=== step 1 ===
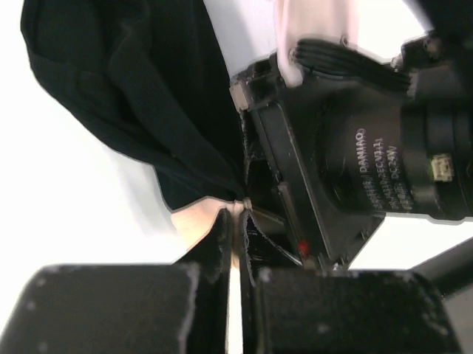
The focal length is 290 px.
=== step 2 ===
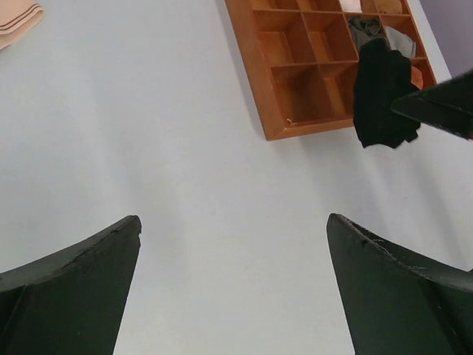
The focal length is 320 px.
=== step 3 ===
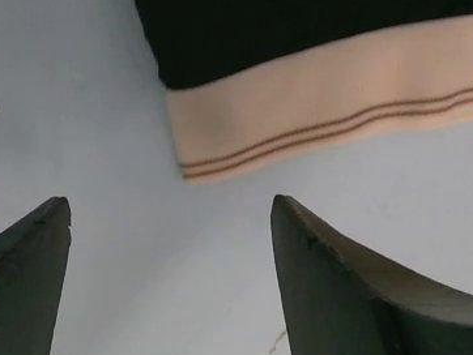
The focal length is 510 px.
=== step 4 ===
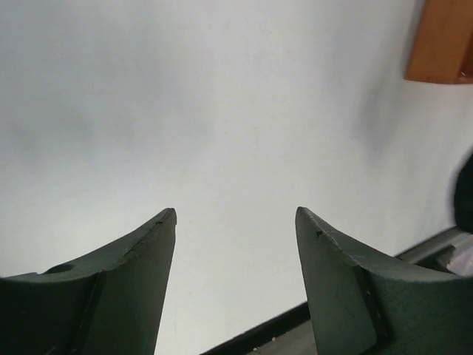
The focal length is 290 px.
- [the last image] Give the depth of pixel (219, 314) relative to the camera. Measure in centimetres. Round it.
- 30 cm
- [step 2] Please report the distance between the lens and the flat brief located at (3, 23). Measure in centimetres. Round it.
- 33 cm
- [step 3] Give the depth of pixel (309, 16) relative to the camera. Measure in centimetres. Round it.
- 16 cm
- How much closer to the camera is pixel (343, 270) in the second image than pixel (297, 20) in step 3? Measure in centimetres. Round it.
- 3 cm
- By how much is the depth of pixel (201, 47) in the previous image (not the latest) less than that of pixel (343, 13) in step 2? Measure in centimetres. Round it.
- 35 cm
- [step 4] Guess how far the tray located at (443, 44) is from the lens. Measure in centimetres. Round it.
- 27 cm
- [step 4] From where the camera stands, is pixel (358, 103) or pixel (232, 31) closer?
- pixel (232, 31)
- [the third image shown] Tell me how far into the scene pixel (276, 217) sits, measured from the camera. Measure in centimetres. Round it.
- 15 cm
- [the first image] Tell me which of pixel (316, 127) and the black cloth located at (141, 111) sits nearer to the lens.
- pixel (316, 127)
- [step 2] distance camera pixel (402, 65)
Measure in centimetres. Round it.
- 34 cm
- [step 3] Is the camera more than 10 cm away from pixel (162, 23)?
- yes
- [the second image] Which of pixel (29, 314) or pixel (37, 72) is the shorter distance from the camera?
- pixel (29, 314)
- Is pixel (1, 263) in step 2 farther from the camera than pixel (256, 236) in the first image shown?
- yes
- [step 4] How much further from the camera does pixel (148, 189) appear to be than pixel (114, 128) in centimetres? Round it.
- 3 cm
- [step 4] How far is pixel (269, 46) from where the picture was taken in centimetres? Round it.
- 21 cm
